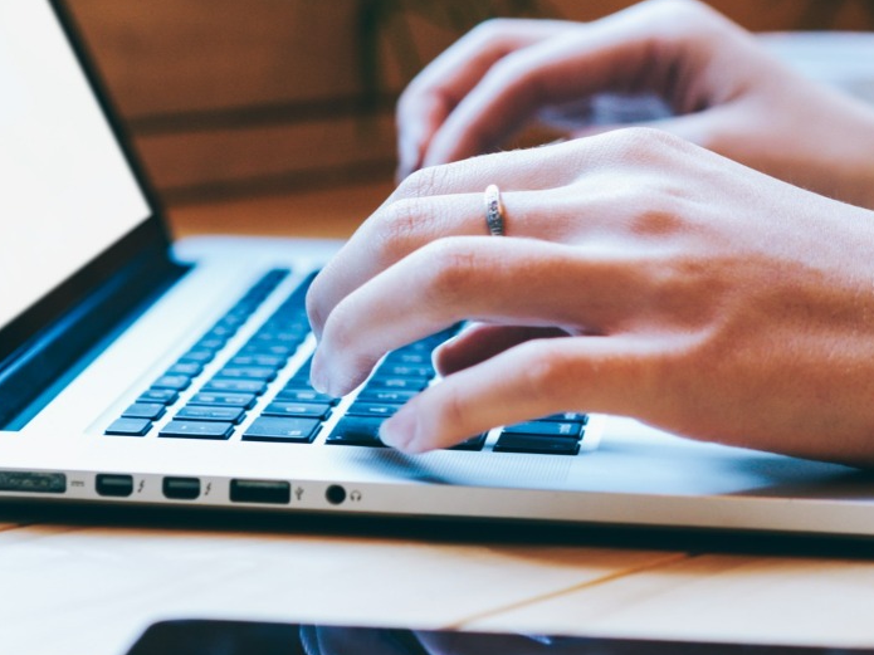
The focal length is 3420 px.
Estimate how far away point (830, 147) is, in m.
0.81
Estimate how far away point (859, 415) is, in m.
0.61
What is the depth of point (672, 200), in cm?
62.0
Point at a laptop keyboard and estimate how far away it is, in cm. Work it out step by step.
Position in the image: (291, 397)
Endpoints: (160, 372), (582, 418)
Apparent span = sqrt((582 - 160)^2 + (418 - 372)^2) = 424 px
Real span: about 8.1 cm
Distance from the camera = focal length * real span / apparent span = 3420 * 8.1 / 424 = 65.3 cm
